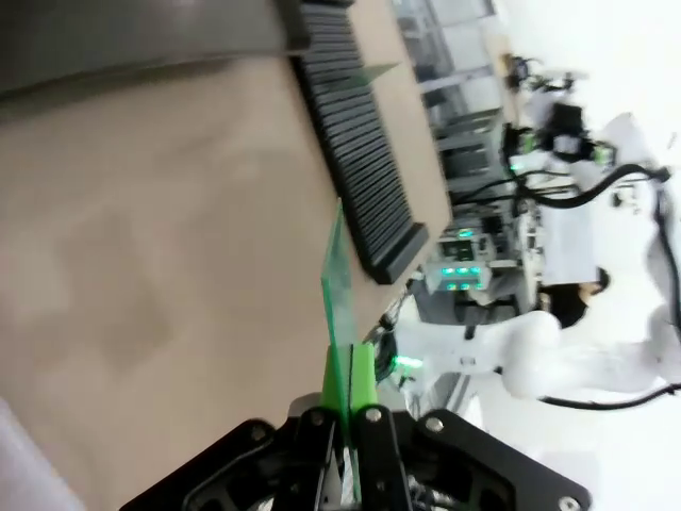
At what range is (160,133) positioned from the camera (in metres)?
0.334

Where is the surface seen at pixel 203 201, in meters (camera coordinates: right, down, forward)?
(-0.140, -0.061, 0.377)

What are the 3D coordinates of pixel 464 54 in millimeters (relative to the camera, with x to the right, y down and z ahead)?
(1176, -1952, 3169)

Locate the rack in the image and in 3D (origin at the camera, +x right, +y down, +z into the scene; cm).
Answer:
(356,160), at (2.5, -15.4, 57.5)

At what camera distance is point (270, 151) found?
0.458 metres

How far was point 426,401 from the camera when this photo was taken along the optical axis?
111.8cm

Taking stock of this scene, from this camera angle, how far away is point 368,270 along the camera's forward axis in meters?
0.604

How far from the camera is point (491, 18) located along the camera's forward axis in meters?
2.792

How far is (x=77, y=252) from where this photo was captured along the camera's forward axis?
0.268 meters

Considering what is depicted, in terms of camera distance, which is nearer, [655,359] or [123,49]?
[123,49]

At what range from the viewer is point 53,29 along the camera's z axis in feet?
0.725

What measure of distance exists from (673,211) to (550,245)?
80.94 inches

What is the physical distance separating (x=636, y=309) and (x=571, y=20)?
3.020m

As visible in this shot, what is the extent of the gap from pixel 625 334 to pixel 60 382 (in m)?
4.542

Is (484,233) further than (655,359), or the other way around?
(484,233)

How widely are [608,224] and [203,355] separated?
155.84 inches

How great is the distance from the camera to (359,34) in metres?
0.627

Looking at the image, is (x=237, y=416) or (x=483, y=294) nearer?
(x=237, y=416)
